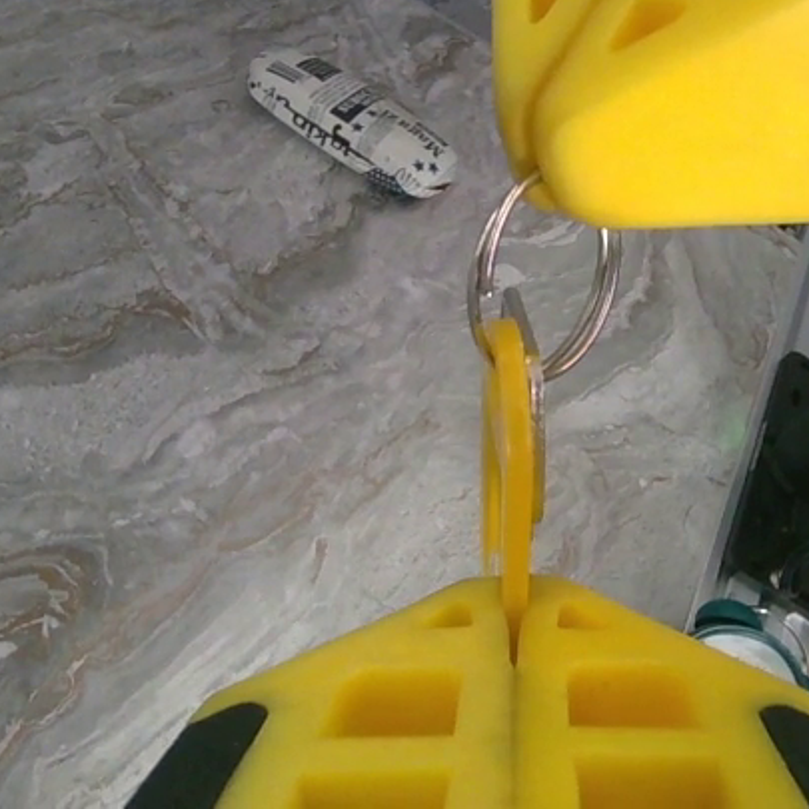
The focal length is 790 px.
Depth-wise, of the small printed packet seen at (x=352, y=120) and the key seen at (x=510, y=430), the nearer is the key.
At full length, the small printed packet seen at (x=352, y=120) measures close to 160 mm.
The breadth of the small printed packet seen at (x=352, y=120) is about 60 mm.
